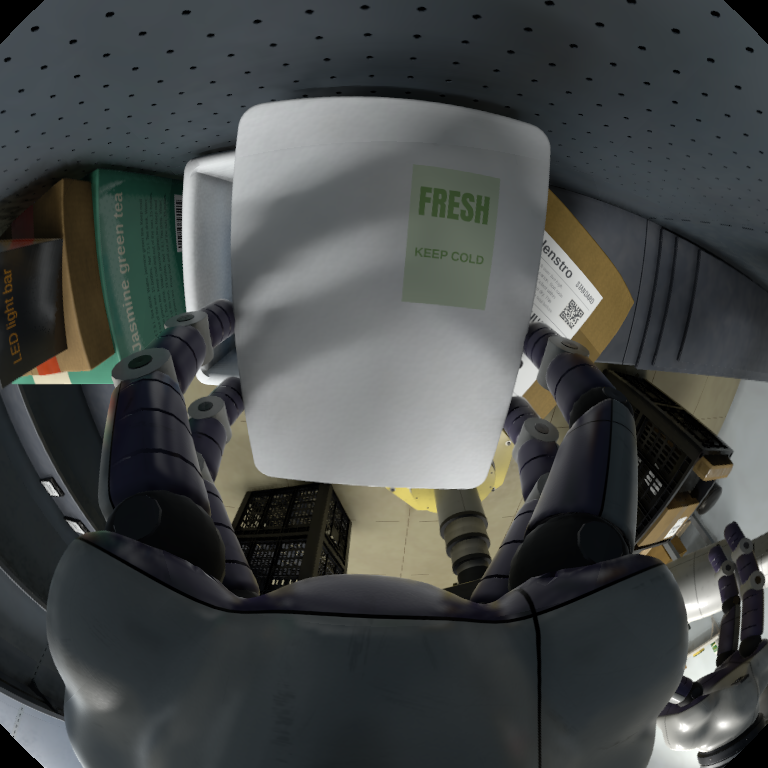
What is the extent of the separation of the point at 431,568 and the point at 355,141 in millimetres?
2102

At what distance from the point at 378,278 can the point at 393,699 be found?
17.3 centimetres

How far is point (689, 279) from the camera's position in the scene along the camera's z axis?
357 millimetres

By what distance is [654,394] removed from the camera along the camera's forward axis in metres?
0.973

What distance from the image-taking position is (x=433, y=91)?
14.6 centimetres

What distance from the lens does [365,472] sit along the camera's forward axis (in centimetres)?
22.7

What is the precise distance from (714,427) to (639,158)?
249.7cm

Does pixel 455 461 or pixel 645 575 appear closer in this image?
pixel 645 575

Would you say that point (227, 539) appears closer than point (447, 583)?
Yes

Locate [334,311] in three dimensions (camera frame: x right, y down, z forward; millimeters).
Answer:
(-29, -42, 175)

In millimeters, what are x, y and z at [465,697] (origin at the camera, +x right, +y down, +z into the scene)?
(9, 35, 21)

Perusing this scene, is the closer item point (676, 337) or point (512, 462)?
point (676, 337)

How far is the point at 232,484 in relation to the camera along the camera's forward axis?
1.417 m

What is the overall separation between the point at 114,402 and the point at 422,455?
0.192 metres

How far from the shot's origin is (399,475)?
228mm

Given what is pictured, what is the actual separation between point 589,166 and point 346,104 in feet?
0.925

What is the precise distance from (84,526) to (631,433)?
1677 mm

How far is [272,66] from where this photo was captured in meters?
0.105

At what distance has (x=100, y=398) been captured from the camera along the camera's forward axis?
1.036m

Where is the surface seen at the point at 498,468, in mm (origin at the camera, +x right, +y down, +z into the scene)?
(514, 379, 1287)

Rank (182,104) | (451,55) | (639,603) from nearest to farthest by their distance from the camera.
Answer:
(639,603), (451,55), (182,104)

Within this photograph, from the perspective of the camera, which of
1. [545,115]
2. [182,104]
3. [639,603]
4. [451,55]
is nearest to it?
[639,603]

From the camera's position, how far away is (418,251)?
0.159 m
